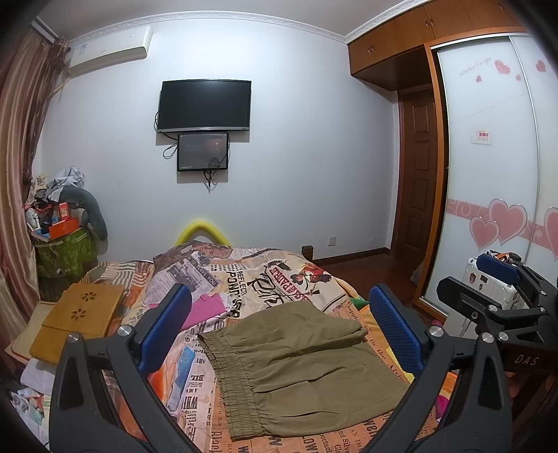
[request] From the camera, how far is the point at (x=375, y=129)?
[reply] approx. 7 feet
[request] Distance, the bed at (x=244, y=279) to the point at (x=369, y=74)?
[reply] approx. 7 feet
[request] is the bed at (x=244, y=279) closer than 1 foot to the camera
[reply] nope
[request] Distance, the point at (x=375, y=129) to the point at (x=356, y=363)?
[reply] approx. 8 feet
[request] Say which is nearer to the lens: the point at (x=356, y=363) or the point at (x=369, y=74).
[reply] the point at (x=356, y=363)
[request] Find the real distance, not the image one, between the point at (x=218, y=168) and the point at (x=262, y=211).
[reply] approx. 2 feet
[request] distance from camera to the point at (x=262, y=211)?
[reply] approx. 6 feet
[request] Would you say the point at (x=163, y=95) lies more than 10 feet from where the camera is?
[reply] nope
